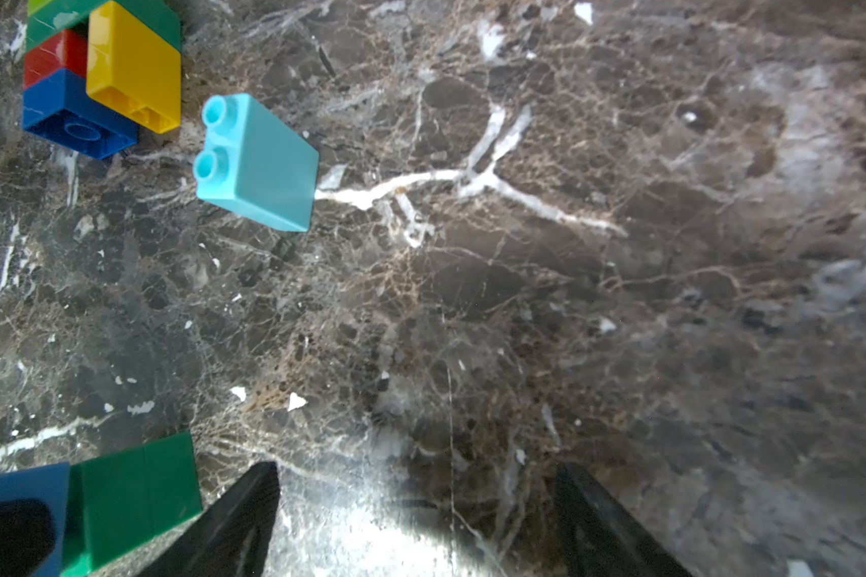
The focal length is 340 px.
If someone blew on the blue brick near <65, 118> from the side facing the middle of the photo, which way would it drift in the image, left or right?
Left.
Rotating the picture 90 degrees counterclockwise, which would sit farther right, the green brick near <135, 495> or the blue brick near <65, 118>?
The green brick.
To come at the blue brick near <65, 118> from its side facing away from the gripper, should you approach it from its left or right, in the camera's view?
Left.
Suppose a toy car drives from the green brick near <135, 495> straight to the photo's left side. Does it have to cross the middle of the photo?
No.
